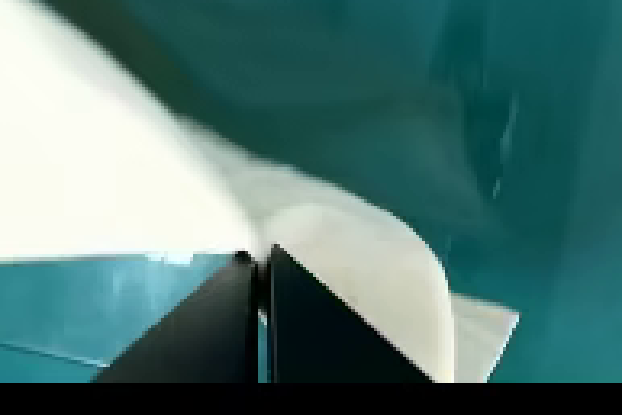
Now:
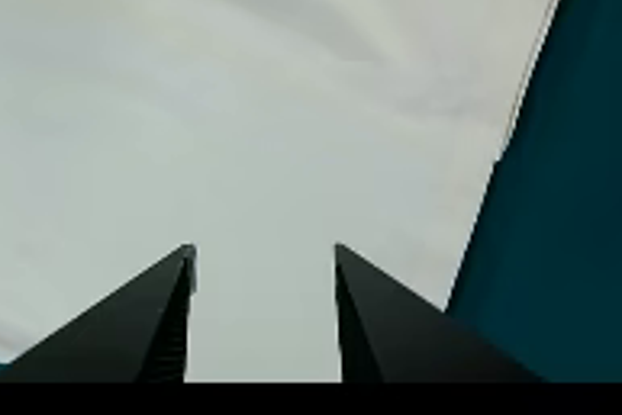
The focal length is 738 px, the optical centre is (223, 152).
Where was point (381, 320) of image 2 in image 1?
on the gripper
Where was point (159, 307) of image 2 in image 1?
on the gripper
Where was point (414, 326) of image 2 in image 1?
on the gripper
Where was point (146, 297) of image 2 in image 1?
on the gripper
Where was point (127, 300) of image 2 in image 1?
on the gripper
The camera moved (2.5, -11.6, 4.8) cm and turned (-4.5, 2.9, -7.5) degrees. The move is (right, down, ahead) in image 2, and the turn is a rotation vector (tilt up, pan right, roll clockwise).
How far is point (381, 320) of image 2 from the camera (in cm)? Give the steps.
Match in image 1: it moves with the camera, so can't triangulate
Depth ≈ 12.5 cm
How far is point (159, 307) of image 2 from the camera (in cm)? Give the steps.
Match in image 1: it moves with the camera, so can't triangulate
Depth ≈ 13.2 cm
